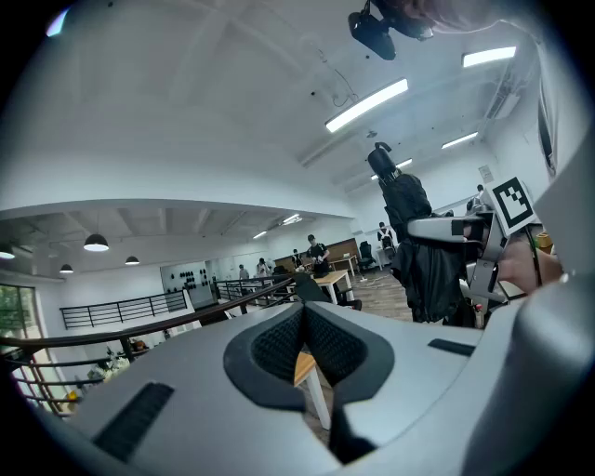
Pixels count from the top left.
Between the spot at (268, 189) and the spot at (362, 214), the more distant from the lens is the spot at (362, 214).
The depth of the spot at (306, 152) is 3.07 meters.
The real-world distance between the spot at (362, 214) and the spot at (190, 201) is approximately 5.46 meters.
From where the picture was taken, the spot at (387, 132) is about 2.67 meters away.
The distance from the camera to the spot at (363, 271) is 5.13 meters.
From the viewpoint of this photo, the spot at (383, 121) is 2.31 meters away.
